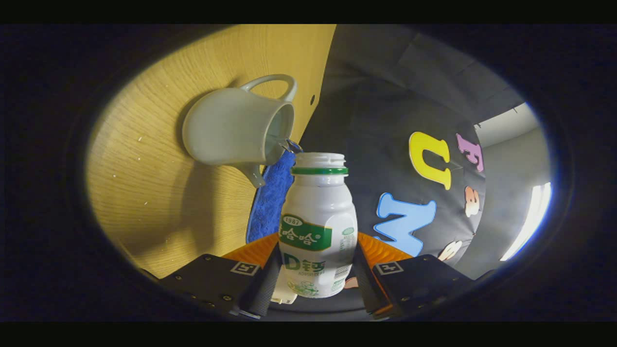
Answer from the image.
Input: the pale teapot seen at (234,129) further from lens than point (194,165)
[A] Yes
[B] No
Output: B
Input: how far away is point (360,211) from the camera in this shot
[A] 44.2 in
[B] 21.6 in
[C] 30.9 in
[D] 63.1 in
Output: B
Input: What's the range from the camera to point (332,287)?
[A] 3.8 in
[B] 5.6 in
Output: A
Input: Where along the depth axis is point (369,246), counting from the camera?
[A] 4.0 in
[B] 2.7 in
Output: A
Input: Report the depth value at point (362,250).
[A] 2.4 in
[B] 3.8 in
Output: B
Input: how far away is point (317,263) from the camera in this shot
[A] 3.5 in
[B] 7.5 in
[C] 16.1 in
Output: A
Input: How far into the scene is point (346,199), counting from the camera?
[A] 6.7 in
[B] 3.7 in
Output: B
